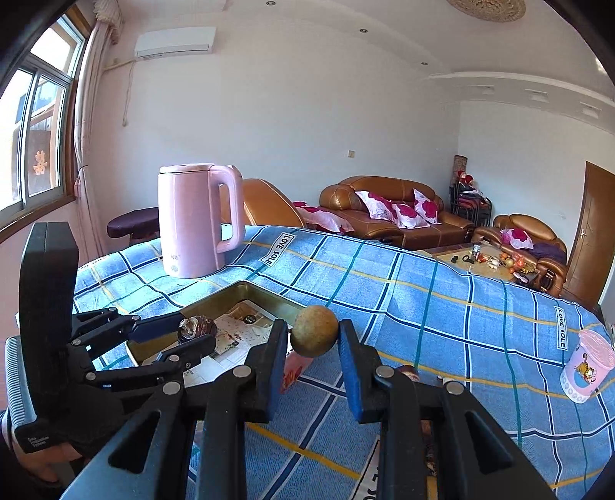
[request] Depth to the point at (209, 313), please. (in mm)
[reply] 303
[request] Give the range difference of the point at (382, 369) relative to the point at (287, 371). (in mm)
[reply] -140
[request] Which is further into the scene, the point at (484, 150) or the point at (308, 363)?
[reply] point at (484, 150)
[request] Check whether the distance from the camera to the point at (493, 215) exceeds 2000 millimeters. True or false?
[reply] true
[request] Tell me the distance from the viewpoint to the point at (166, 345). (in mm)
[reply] 247
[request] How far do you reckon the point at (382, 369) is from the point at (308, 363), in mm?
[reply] 196
